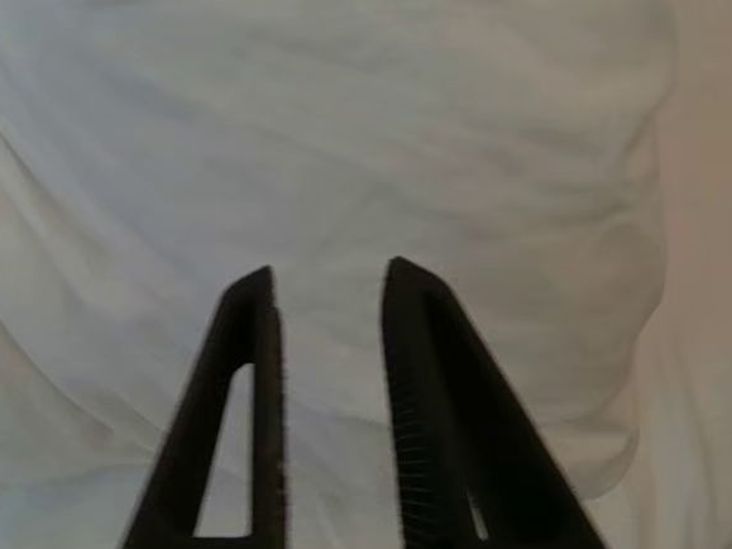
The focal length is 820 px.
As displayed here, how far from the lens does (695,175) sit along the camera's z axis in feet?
1.41

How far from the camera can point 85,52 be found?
19.0cm

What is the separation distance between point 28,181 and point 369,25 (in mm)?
114

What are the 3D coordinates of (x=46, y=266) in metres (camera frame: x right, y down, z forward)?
(-0.093, -0.003, 0.229)

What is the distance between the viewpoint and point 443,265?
0.631ft

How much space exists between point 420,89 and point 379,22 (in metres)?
0.02

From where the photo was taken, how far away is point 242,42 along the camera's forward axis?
0.17 metres

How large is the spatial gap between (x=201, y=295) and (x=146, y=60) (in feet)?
0.20

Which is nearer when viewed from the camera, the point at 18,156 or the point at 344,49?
the point at 344,49

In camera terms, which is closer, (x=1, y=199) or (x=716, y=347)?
(x=1, y=199)

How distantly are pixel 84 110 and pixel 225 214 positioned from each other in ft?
0.15

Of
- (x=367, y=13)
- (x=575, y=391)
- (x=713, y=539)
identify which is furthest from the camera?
(x=713, y=539)

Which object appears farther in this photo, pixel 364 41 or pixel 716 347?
pixel 716 347

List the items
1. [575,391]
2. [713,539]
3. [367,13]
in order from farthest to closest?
[713,539] → [575,391] → [367,13]

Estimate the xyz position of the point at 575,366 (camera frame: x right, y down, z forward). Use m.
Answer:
(0.053, 0.024, 0.218)

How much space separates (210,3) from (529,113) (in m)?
0.07

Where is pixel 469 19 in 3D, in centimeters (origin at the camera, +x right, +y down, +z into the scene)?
(2.0, -5.1, 17.3)

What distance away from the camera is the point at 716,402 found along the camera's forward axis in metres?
0.38

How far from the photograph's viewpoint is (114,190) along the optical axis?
206 mm

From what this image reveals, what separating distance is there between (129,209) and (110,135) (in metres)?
0.02

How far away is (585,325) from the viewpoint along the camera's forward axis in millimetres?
211

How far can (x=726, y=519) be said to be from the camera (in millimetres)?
375

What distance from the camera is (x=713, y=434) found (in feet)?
1.23
